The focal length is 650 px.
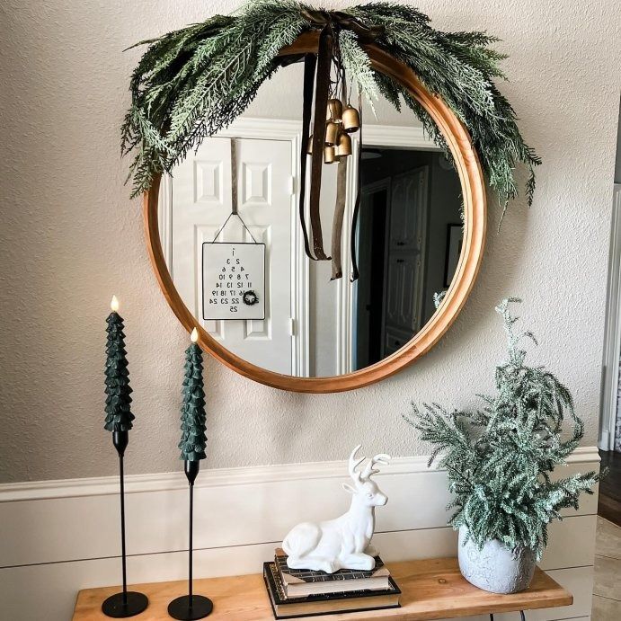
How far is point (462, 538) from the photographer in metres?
1.36

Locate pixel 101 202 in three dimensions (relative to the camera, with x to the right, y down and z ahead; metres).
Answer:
(-0.41, -0.21, 1.26)

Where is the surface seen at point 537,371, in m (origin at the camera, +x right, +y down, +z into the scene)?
(0.48, 0.13, 1.36)

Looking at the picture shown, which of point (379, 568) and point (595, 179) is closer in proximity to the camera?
point (379, 568)

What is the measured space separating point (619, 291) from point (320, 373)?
3.92 metres

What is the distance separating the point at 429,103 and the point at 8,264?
909 millimetres

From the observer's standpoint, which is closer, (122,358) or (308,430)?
(122,358)

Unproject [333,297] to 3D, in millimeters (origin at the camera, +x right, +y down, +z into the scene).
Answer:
(49, -28, 1366)

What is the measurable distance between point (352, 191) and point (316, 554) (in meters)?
0.73

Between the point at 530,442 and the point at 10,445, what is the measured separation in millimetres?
1015

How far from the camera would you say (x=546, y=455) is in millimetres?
1276

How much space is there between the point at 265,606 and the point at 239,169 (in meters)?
0.86

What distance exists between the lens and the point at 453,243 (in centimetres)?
144

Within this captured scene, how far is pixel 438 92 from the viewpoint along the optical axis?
4.30 ft

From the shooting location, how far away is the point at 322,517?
1436 mm

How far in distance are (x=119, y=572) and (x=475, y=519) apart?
2.41ft

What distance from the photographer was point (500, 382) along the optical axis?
1.37m

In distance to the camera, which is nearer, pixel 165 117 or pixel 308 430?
pixel 165 117

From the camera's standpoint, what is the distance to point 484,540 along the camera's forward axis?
1284mm

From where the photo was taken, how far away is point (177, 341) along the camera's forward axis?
1.33 meters

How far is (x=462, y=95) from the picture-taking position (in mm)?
1291
